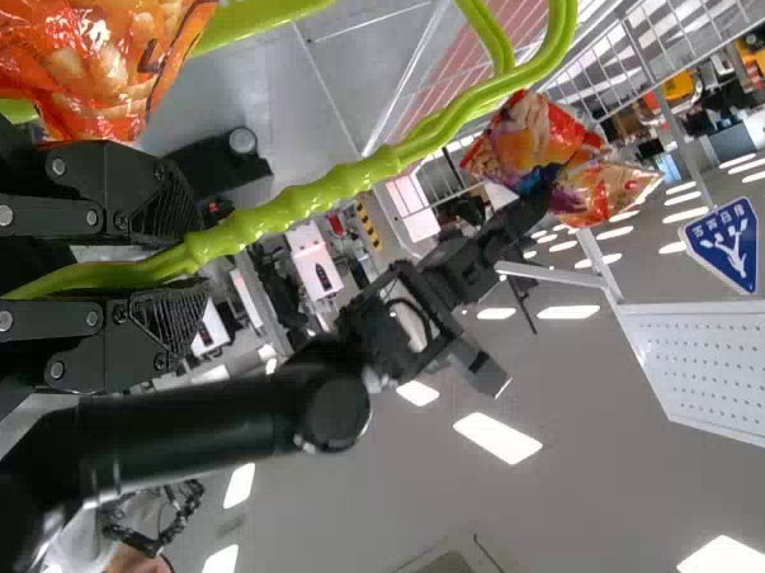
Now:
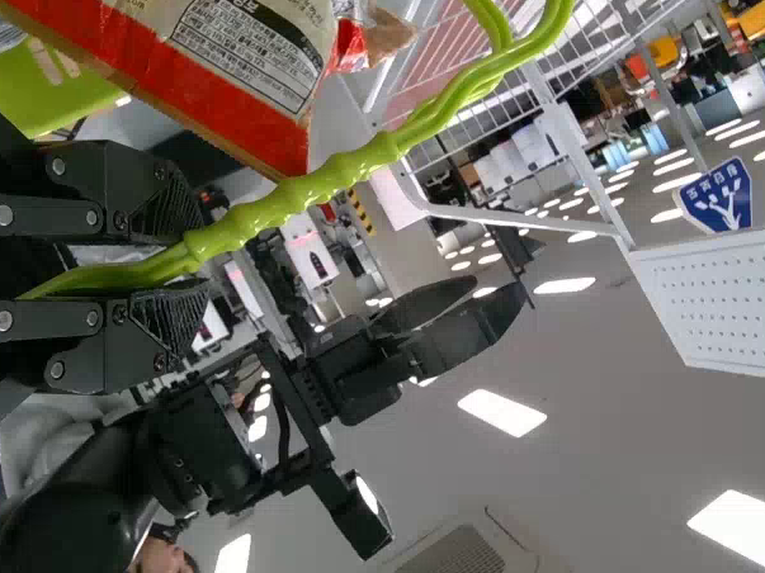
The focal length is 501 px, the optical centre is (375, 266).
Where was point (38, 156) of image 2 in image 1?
on the gripper
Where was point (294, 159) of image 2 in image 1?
moved
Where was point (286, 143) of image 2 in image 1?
moved
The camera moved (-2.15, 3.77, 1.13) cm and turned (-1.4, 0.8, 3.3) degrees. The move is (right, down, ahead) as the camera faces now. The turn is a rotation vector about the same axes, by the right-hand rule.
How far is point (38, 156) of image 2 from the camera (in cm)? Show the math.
In image 1: it moves with the camera, so can't triangulate
Depth ≈ 12.4 cm
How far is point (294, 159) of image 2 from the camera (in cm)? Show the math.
In image 1: it moved, so can't triangulate
Depth ≈ 17.9 cm
